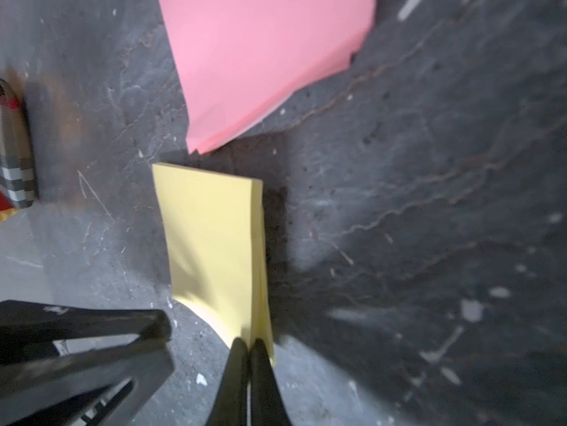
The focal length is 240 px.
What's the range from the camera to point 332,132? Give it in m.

Roughly 0.075 m.

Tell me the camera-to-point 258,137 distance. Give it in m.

Roughly 0.088 m.

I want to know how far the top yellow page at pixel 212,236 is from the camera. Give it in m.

Roughly 0.100 m.

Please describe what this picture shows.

The tips of a dark gripper are at the edge of a folded or stacked yellow sheet on a dark, marked surface, with a pink sheet nearby and a checked object partly visible at the left edge.

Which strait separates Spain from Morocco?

The Strait of Gibraltar

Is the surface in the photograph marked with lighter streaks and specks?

Yes, it is.

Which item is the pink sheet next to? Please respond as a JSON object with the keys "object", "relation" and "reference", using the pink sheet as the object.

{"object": "pink sheet", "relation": "next to", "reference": "yellow sheet"}

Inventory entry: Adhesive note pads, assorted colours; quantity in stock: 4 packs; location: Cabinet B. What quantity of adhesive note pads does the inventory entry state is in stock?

The entry states that 4 packs are in stock.

